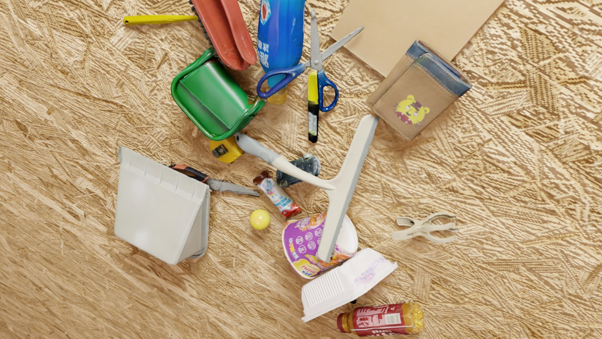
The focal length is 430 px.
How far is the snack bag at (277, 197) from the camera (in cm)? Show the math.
Opposite edges: (259, 174), (294, 215)
True size parallel to the image plane ≈ 10.0 cm
Apparent size = √((294 - 259)² + (215 - 174)²) = 54 px
Distance from the camera = focal length × true size / apparent size = 430 × 10.0 / 54 = 79.6 cm
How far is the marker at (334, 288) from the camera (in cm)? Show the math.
Opposite edges: (304, 297), (357, 297)
True size parallel to the image plane ≈ 11.0 cm
Apparent size = 357 - 304 = 53 px
Distance from the camera = focal length × true size / apparent size = 430 × 11.0 / 53 = 89.2 cm
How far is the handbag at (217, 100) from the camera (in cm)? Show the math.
Opposite edges: (184, 68), (244, 127)
True size parallel to the image plane ≈ 13.6 cm
Apparent size = √((244 - 184)² + (127 - 68)²) = 84 px
Distance from the camera = focal length × true size / apparent size = 430 × 13.6 / 84 = 69.6 cm
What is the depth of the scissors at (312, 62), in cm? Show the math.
Opposite edges: (258, 94), (363, 27)
True size parallel to the image plane ≈ 17.1 cm
Apparent size = √((363 - 258)² + (94 - 27)²) = 125 px
Distance from the camera = focal length × true size / apparent size = 430 × 17.1 / 125 = 58.8 cm
